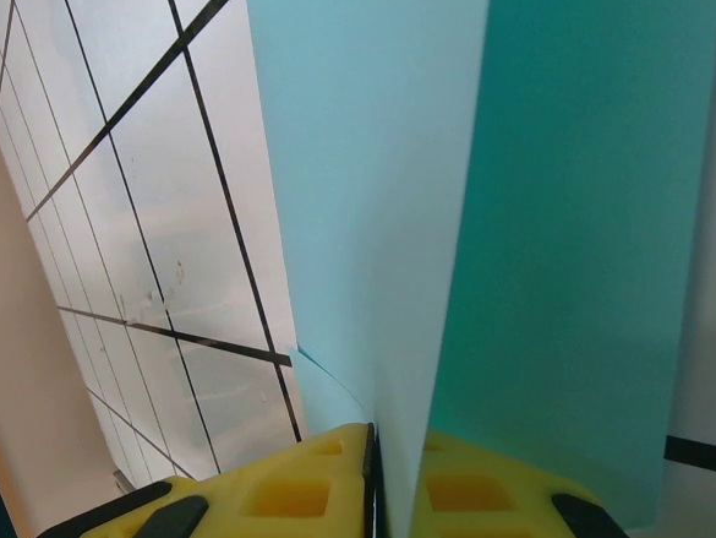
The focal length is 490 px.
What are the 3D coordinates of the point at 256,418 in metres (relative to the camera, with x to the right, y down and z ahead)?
(-0.039, 0.058, 0.187)

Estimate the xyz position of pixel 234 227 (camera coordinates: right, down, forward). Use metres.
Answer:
(-0.039, -0.013, 0.152)

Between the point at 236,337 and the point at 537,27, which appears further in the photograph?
the point at 236,337

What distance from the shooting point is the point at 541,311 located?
0.262ft

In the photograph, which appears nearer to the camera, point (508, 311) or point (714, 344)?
point (714, 344)

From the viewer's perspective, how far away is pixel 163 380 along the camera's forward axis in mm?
281

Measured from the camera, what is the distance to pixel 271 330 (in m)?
0.154

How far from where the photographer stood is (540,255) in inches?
3.03

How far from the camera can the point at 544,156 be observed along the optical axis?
0.072 metres

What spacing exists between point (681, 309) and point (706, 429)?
0.053 feet

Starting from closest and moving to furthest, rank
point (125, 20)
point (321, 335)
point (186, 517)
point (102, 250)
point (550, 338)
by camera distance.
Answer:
point (186, 517)
point (550, 338)
point (321, 335)
point (125, 20)
point (102, 250)

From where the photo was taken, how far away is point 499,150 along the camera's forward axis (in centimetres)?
7.5

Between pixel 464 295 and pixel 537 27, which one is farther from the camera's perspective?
pixel 464 295

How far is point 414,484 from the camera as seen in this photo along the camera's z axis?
0.063 metres

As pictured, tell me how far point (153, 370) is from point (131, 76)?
178 millimetres

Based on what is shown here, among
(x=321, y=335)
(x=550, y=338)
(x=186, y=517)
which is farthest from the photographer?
(x=321, y=335)

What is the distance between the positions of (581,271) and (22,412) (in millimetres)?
664

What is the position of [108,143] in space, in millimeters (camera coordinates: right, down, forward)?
(-117, -59, 227)

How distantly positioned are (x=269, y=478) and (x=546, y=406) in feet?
0.159

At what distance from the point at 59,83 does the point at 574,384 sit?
0.958 feet

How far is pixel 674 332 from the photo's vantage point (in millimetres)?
67

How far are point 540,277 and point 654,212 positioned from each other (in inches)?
0.77

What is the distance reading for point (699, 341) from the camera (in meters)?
0.061
